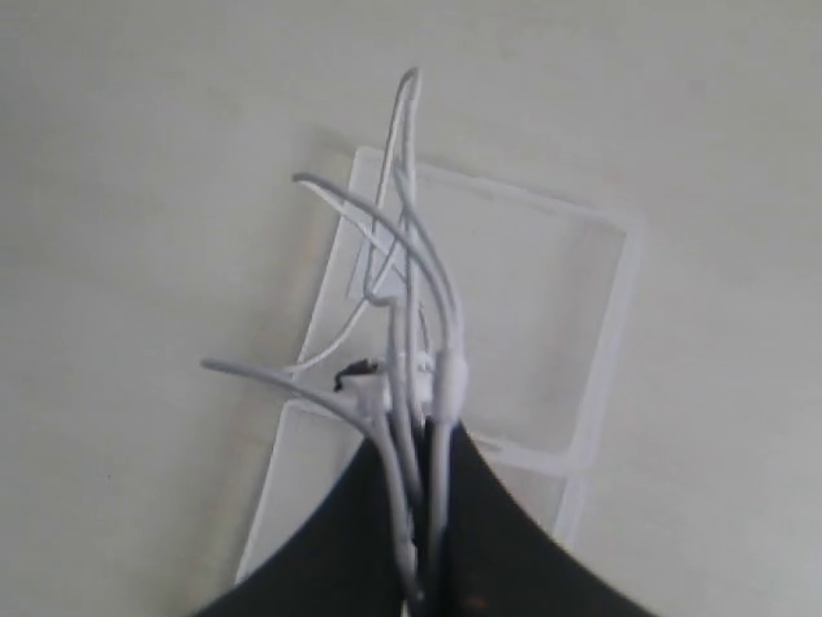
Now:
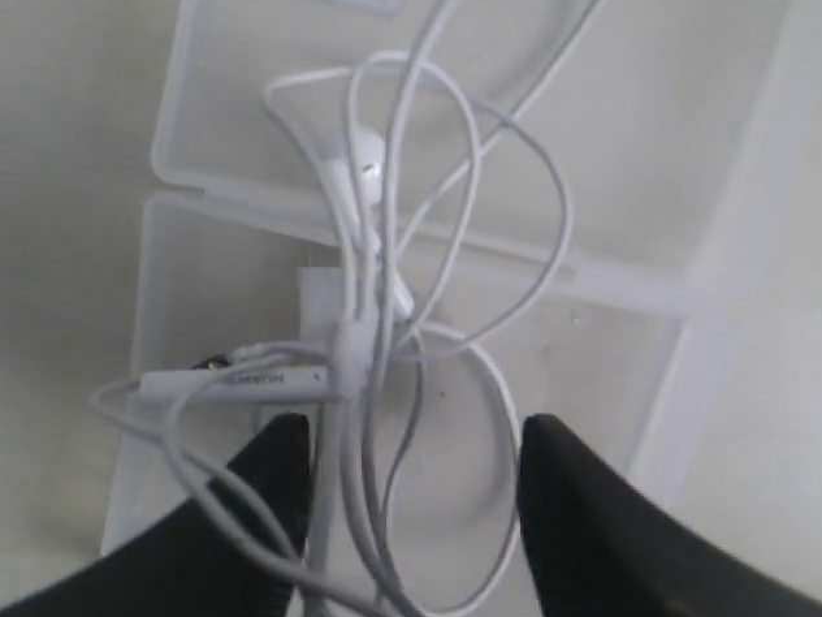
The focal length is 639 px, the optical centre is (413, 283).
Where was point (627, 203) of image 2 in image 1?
[531, 411]
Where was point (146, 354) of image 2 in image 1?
[268, 491]
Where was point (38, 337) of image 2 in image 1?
[209, 480]
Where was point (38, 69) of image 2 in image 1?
[235, 337]
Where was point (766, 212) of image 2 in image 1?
[603, 418]
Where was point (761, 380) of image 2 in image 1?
[612, 514]
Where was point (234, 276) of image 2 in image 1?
[322, 446]
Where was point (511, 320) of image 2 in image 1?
hidden
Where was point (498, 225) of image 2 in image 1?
[464, 421]
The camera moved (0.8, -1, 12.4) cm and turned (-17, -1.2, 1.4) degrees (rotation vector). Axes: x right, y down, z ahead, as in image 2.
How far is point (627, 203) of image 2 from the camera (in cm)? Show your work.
Same point in image 1: (531, 411)
Lens distortion: small
With the camera's turn undone = (531, 411) rotated by (17, 1.2, -1.4) degrees = (544, 217)
Shift in x = 544 - 627 = -83 px
Pixels from centre = 544 - 413 = 131 px
Depth = (focal length * move right - pixels from centre * move ahead) / shift = (639 * 0.8 - 131 * 12.4) / (-83) = (511.2 - 1624.4) / (-83) = -1113.2 / (-83) = 13.4 cm
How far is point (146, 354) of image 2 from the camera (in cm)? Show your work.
Same point in image 1: (268, 491)
Lens distortion: small
With the camera's turn undone = (268, 491) rotated by (17, 1.2, -1.4) degrees = (291, 297)
Shift in x = 291 - 146 = 145 px
Pixels from centre = 291 - 413 = -122 px
Depth = (focal length * move right - pixels from centre * move ahead) / shift = (639 * 0.8 - (-122) * 12.4) / 145 = (511.2 - (-1512.8)) / 145 = 2024 / 145 = 14.0 cm
